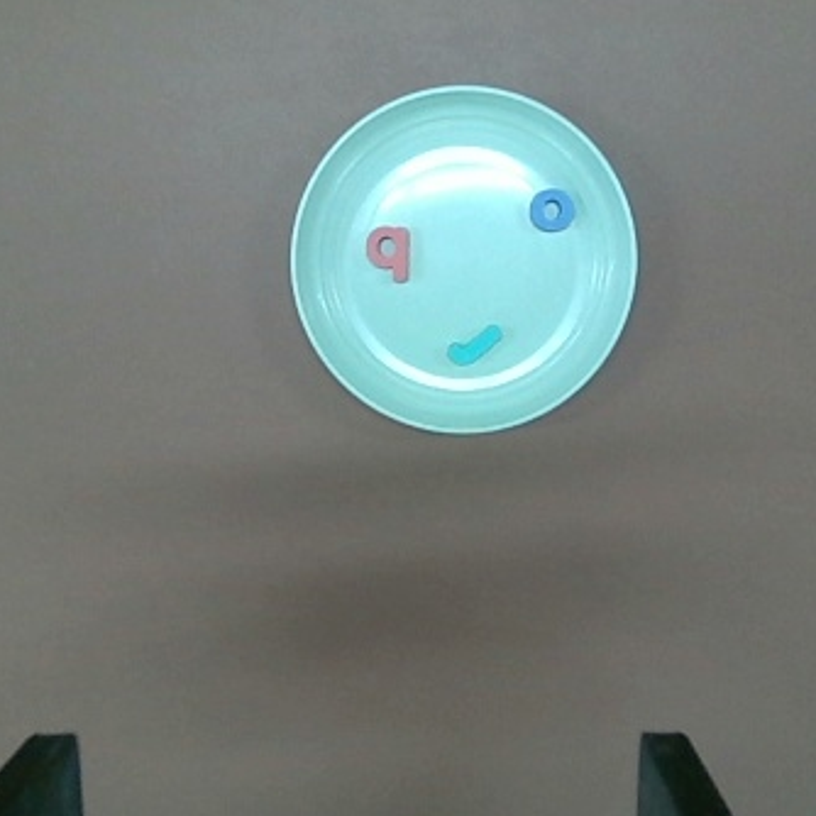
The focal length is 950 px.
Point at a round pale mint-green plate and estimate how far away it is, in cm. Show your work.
Pixel: (467, 240)
Endpoints: (341, 382), (586, 137)
Size in the image = √((586 - 341)² + (382 - 137)²) = 346 px
Actual size ≈ 19.8 cm
Depth = focal length · actual size / size in the image = 950 · 19.8 / 346 = 54.4 cm
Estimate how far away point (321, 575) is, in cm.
59.8
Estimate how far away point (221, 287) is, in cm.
57.0
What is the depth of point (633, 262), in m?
0.538
